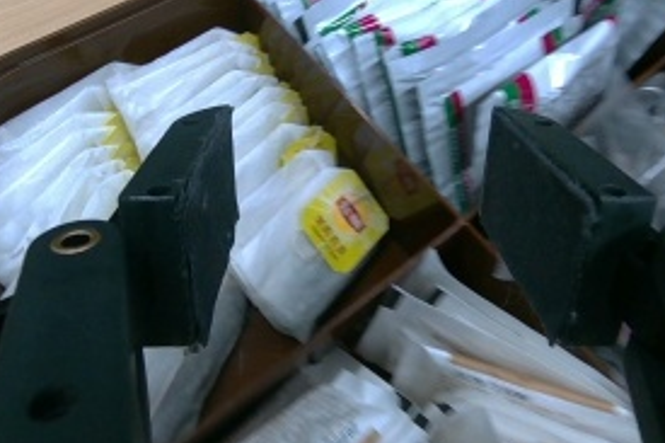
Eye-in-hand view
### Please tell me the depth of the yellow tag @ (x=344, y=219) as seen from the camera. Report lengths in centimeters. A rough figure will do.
~19 centimeters.

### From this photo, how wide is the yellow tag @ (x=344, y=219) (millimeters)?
~28 millimeters.

